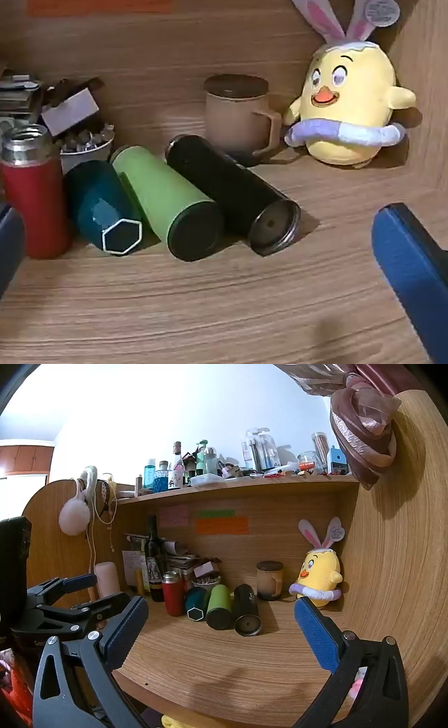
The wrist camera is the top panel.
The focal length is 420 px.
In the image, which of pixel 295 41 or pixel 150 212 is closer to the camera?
pixel 150 212

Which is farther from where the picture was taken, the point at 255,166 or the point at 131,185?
the point at 255,166

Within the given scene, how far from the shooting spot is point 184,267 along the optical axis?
1.328 ft

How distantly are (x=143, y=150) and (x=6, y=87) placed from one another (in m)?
0.186

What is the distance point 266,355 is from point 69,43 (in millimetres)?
472

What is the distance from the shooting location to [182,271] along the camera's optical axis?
1.308ft

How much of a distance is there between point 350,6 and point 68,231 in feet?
1.765

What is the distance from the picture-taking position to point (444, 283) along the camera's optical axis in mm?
79

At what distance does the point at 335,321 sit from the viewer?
1.108ft

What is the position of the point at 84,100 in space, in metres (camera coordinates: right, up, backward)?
(-0.180, 0.101, -0.510)

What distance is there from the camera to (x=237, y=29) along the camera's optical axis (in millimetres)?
590

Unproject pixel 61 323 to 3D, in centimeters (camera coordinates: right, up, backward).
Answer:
(-13.2, -12.6, -32.1)

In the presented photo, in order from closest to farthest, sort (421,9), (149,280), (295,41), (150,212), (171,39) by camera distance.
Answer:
1. (149,280)
2. (150,212)
3. (421,9)
4. (171,39)
5. (295,41)

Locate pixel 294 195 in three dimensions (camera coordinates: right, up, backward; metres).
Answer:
(0.089, -0.019, -0.530)

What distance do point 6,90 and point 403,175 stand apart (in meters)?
0.551

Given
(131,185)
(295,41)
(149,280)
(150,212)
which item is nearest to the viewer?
(149,280)

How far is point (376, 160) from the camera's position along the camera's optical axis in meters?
0.621

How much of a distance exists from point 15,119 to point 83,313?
258 mm

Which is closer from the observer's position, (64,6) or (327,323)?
(327,323)

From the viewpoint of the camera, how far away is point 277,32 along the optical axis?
60.9 centimetres

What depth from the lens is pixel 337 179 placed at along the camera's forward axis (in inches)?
22.39

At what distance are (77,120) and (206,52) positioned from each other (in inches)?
8.56

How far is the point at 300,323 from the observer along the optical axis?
13.27 inches
